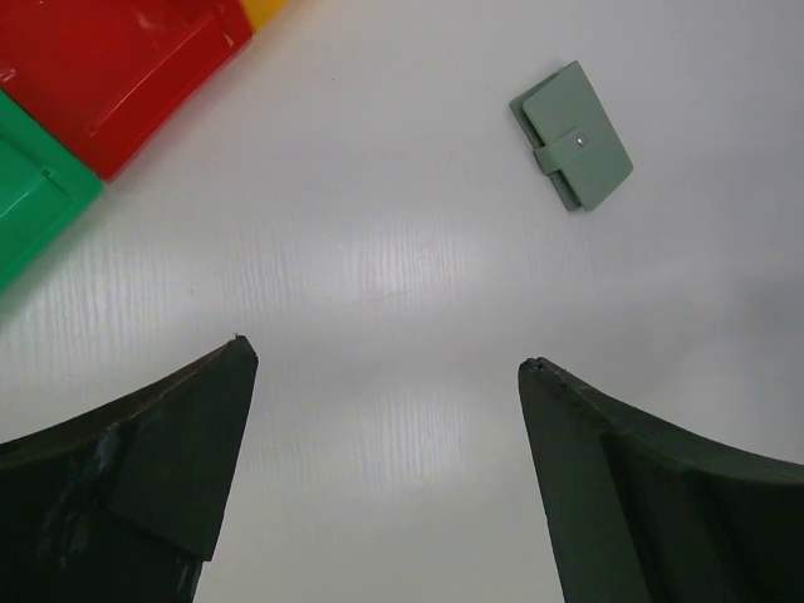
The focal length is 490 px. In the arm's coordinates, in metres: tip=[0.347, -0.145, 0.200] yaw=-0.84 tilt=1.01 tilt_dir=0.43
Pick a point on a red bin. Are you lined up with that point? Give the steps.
Red bin: at (102, 69)
Spot straight below the gripper: (276, 355)
Offset right in the picture ~ -0.102 m
Offset up in the picture ~ 0.164 m
Picture right, in the arm's axes = (cos(yaw), sin(yaw)) = (cos(-0.84), sin(-0.84)) = (0.667, -0.745)
Picture up, in the arm's axes = (-sin(yaw), cos(yaw)) = (0.745, 0.667)
Move = offset right * picture right + offset up * picture up = -0.102 * (0.667, -0.745) + 0.164 * (0.745, 0.667) = (0.054, 0.185) m
New position = tip + move = (0.347, -0.145) + (0.054, 0.185) = (0.401, 0.040) m
Distance to move = sqrt(0.054**2 + 0.185**2) = 0.193 m
Lined up (within 0.02 m)? 0.193 >= 0.02, so no
